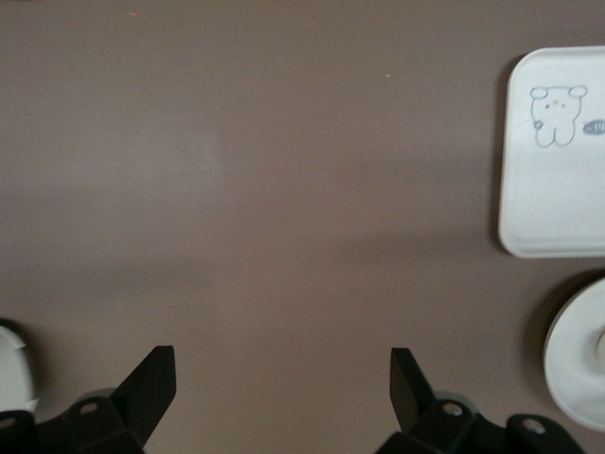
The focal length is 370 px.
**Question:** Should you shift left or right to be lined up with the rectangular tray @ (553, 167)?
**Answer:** right

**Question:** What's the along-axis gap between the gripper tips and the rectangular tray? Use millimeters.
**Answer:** 246 mm

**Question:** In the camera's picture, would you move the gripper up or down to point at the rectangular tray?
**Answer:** up

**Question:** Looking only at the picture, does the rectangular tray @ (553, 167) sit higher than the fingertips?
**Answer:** yes

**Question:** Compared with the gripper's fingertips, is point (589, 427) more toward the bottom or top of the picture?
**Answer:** bottom

